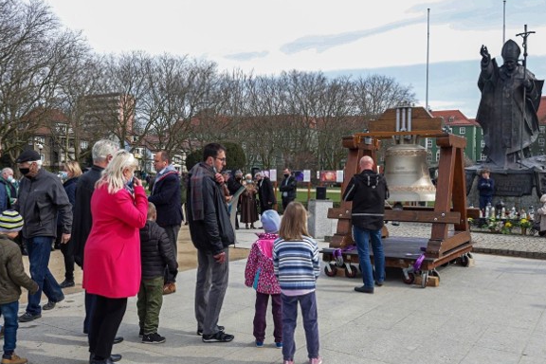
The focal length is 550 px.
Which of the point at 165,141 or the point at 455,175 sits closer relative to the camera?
the point at 455,175

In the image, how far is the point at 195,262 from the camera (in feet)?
32.2

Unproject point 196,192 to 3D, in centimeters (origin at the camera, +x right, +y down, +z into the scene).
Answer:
(-68, 10, 482)

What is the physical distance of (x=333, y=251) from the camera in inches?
327

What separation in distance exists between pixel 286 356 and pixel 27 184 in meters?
3.74

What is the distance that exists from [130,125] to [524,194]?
30660 millimetres

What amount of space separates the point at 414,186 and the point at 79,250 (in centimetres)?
489

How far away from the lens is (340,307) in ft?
20.8

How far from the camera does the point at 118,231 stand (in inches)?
155

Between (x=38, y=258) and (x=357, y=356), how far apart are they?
11.7ft

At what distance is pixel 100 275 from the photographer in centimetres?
389

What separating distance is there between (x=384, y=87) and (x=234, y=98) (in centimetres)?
1955

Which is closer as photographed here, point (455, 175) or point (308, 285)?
point (308, 285)

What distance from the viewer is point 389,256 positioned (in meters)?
8.06

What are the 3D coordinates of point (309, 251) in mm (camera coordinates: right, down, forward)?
(280, 537, 4222)

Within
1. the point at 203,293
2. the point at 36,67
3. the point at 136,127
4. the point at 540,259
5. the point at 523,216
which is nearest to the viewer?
the point at 203,293

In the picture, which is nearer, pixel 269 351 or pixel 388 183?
pixel 269 351

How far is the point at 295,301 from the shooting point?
13.9ft

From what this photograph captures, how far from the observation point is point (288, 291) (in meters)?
4.20

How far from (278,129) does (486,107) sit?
122 feet

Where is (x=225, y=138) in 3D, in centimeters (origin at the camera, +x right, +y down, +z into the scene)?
(-423, -379, 4821)

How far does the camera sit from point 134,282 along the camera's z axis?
13.0 feet

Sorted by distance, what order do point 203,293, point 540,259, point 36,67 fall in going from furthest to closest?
point 36,67 > point 540,259 > point 203,293
